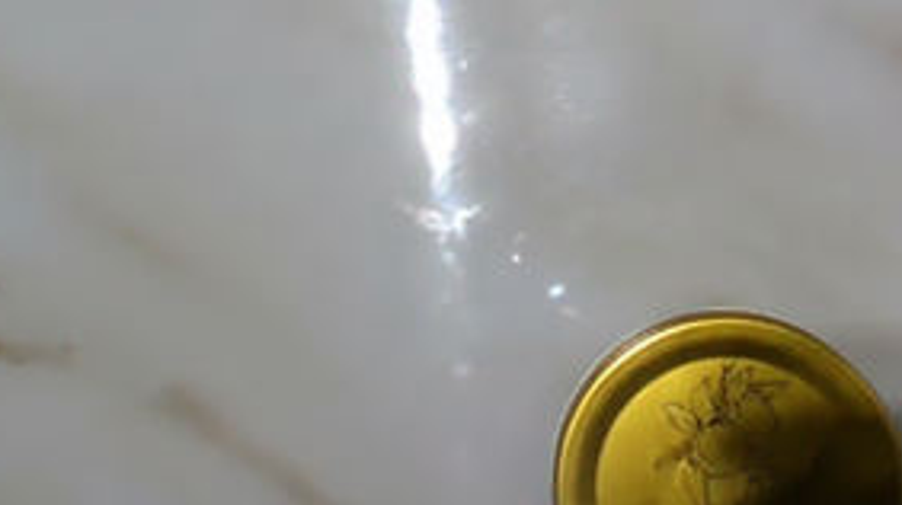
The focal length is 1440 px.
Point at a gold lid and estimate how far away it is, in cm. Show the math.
Pixel: (727, 433)
Edge pixels: (559, 484), (891, 431)
Size in the image = sqrt((891 - 559)**2 + (484 - 431)**2) = 336 px
Real size ~ 6.7 cm
Depth = focal length * real size / size in the image = 1440 * 6.7 / 336 = 28.7 cm
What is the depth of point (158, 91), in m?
0.31
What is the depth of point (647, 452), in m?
0.29
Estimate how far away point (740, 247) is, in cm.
30.4
